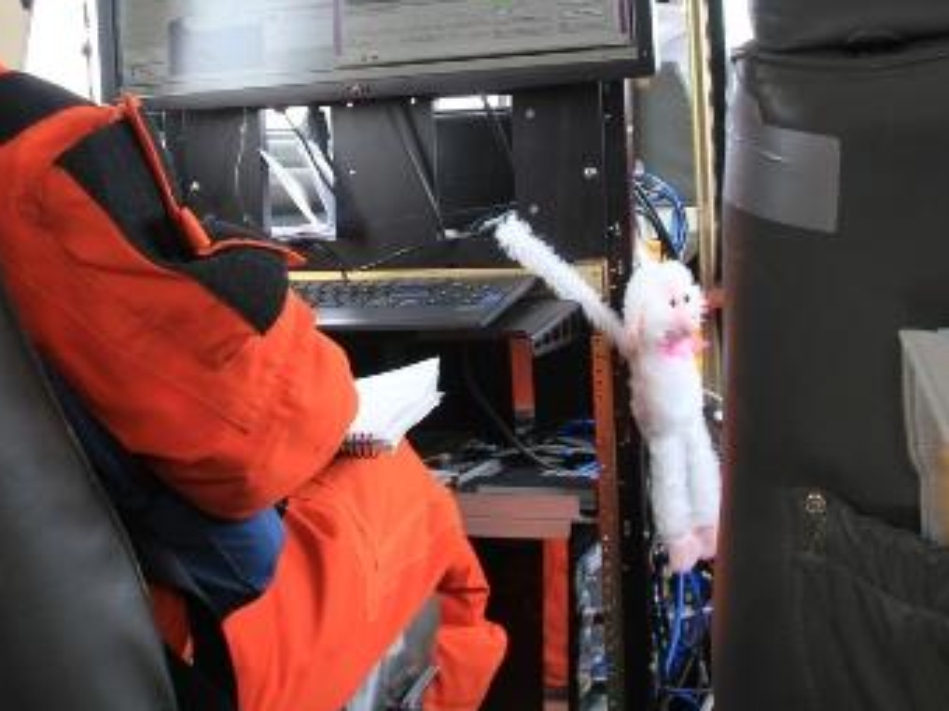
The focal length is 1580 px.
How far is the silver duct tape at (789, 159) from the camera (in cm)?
131.6
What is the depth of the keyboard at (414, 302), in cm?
252.0
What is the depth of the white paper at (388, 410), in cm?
208.4
